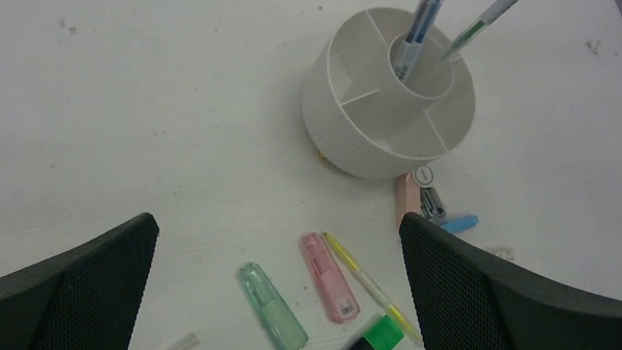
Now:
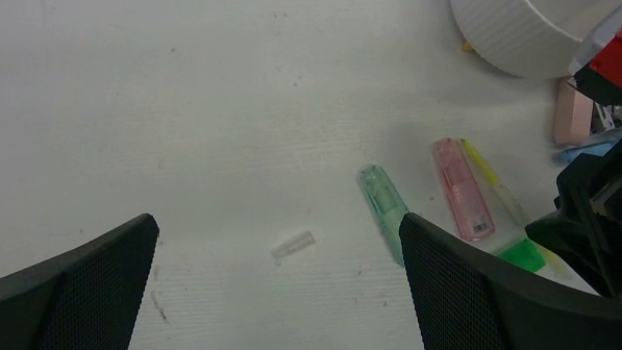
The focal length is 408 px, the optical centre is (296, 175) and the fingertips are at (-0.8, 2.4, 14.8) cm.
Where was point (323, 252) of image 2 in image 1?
out of view
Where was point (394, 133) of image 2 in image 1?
[267, 232]
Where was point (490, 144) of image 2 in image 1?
[347, 235]
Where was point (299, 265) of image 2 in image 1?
out of view
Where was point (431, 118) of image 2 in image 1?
[297, 216]
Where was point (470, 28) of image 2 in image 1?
[320, 142]
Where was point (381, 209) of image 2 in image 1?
[260, 303]
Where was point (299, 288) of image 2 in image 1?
out of view
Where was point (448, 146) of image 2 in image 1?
[313, 239]
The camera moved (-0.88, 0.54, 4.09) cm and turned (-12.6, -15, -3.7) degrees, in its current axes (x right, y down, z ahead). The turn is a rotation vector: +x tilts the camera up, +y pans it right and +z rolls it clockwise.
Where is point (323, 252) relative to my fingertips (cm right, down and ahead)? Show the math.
Same point in image 1: out of view, so can't triangulate
Depth ≈ 32.3 cm
Right of the camera = (x − centre x) × depth / focal length = (323 − 296) × 32.3 / 408 = 2.1 cm
Down from the camera = (y − centre y) × depth / focal length = (252 − 175) × 32.3 / 408 = 6.1 cm
Offset = (right, down, depth) − fingertips = (2.1, 6.1, 32.3) − (-0.8, 2.4, 14.8) = (2.9, 3.7, 17.5) cm
Between the fingers? no
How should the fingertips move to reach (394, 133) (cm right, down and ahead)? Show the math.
Same point in image 1: (267, 232)
Lens distortion: small
Without the rotation = (267, 232) rotated by (12.6, 15, 3.7) degrees = (374, 143)
Parallax in x = 374 − 394 = -20 px
Pixels from centre = 374 − 296 = 78 px
Depth = (focal length × move right − pixels from centre × move ahead) / parallax = (408 × (-0.88) − 78 × 4.09) / (-20) = (-359.04 − 319.02) / (-20) = -678.06 / (-20) = 33.9 cm
Right of the camera = (x − centre x) × depth / focal length = (394 − 296) × 33.9 / 408 = 8.1 cm
Down from the camera = (y − centre y) × depth / focal length = (133 − 175) × 33.9 / 408 = -3.5 cm
Offset = (right, down, depth) − fingertips = (8.1, -3.5, 33.9) − (-0.8, 2.4, 14.8) = (8.9, -5.9, 19.1) cm
Between the fingers? no
